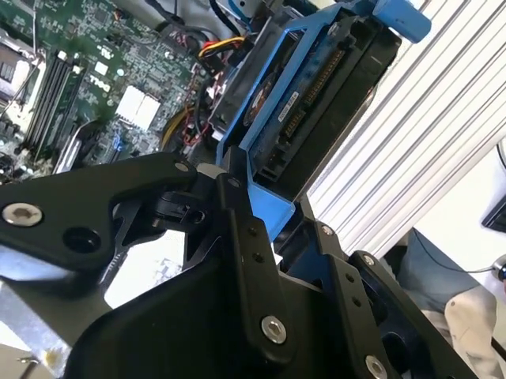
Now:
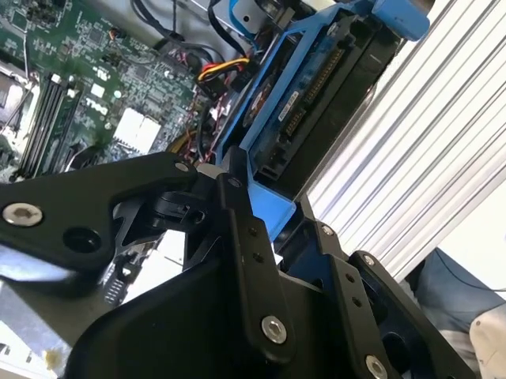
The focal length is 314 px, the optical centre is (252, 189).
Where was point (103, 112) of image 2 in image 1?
[106, 89]
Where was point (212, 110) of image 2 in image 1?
[209, 89]
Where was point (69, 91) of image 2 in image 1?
[75, 67]
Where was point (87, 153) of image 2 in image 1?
[90, 126]
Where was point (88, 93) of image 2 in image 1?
[91, 70]
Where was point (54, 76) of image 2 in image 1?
[61, 53]
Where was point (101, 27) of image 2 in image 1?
[106, 7]
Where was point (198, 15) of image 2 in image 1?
[198, 0]
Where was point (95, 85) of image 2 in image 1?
[99, 63]
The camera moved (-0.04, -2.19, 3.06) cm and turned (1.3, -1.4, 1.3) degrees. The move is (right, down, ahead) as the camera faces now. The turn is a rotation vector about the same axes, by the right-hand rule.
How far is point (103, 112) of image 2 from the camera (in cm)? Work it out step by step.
In image 1: (106, 89)
Lens distortion: small
Without the rotation = (106, 89) rotated by (-1.3, 1.4, -1.3) degrees = (114, 101)
Shift in x = 114 - 103 = 11 px
Pixels from centre = 114 - 252 = -138 px
Depth = (focal length · move right - pixels from centre · move ahead) / shift = (314 · (-0.04) - (-138) · 3.06) / 11 = (-12.56 - (-422.28)) / 11 = 409.72 / 11 = 37.2 cm
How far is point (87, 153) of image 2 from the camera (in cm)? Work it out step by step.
In image 1: (90, 126)
Lens distortion: small
Without the rotation = (90, 126) rotated by (-1.3, 1.4, -1.3) degrees = (99, 138)
Shift in y = 138 - 153 = -15 px
Pixels from centre = 138 - 189 = -51 px
Depth = (focal length · move down - pixels from centre · move ahead) / shift = (314 · (-2.19) - (-51) · 3.06) / (-15) = (-687.66 - (-156.06)) / (-15) = -531.6 / (-15) = 35.4 cm
